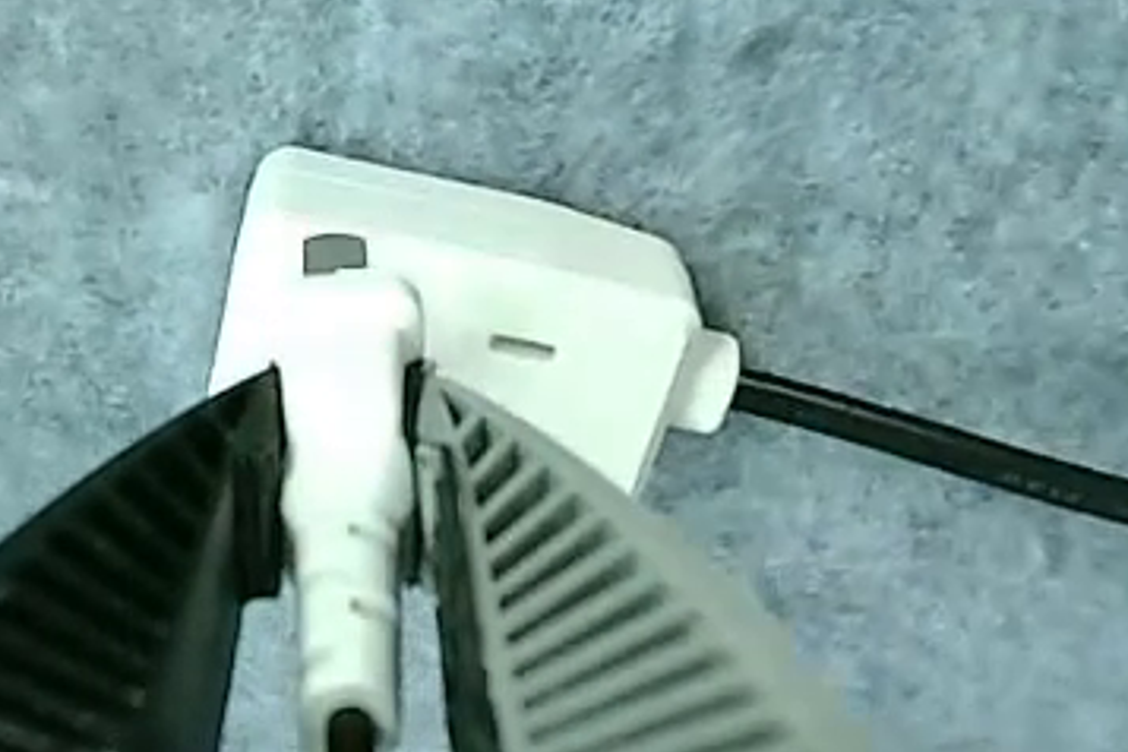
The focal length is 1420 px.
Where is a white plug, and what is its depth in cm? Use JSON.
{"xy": [345, 342], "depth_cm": 13.6}
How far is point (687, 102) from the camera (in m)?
0.156
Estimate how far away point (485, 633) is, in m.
0.099
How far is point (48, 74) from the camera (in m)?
0.161
